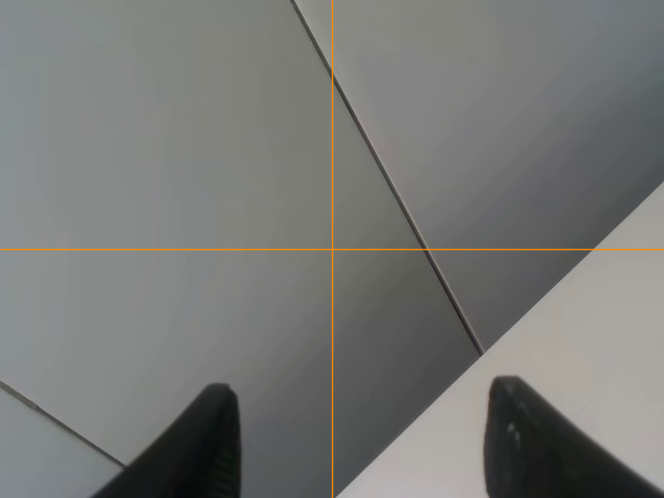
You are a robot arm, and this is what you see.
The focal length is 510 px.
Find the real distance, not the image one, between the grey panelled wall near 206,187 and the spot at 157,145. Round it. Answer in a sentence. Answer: That's roughly 7 cm.
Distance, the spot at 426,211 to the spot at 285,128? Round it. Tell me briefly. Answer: Just about 23 cm.
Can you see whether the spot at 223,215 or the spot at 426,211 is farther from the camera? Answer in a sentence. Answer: It would be the spot at 426,211.
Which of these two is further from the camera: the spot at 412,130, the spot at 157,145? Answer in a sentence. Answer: The spot at 412,130 is the farther one.
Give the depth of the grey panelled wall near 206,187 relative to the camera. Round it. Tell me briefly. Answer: 55 cm.
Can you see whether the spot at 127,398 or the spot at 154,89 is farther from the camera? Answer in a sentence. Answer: The spot at 127,398 is deeper.
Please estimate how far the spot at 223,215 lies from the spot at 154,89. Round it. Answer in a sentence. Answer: They're about 15 cm apart.
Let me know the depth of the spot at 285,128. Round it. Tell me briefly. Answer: Roughly 56 cm from the viewpoint.
